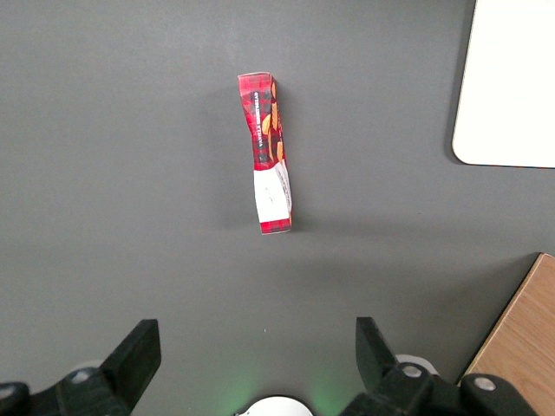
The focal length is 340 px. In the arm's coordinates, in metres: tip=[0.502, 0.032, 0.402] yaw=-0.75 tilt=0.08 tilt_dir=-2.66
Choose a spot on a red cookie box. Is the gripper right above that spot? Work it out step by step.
Red cookie box: pixel (270, 154)
Where the gripper would land: (275, 195)
Error right in the image ≈ -0.007 m
Error up in the image ≈ 0.056 m
Image right, in the arm's axes = (cos(yaw), sin(yaw)) = (cos(-0.75), sin(-0.75)) = (0.732, -0.682)
Image up, in the arm's axes = (-sin(yaw), cos(yaw)) = (0.682, 0.732)
Move = error right × image right + error up × image up = -0.007 × (0.732, -0.682) + 0.056 × (0.682, 0.732) = (0.033, 0.046) m
Target = tip + move = (0.502, 0.032) + (0.033, 0.046) = (0.535, 0.078) m
Length of the move = √(0.033² + 0.046²) = 0.057 m
Lined up (within 0.02 m)? 0.057 ≥ 0.02, so no
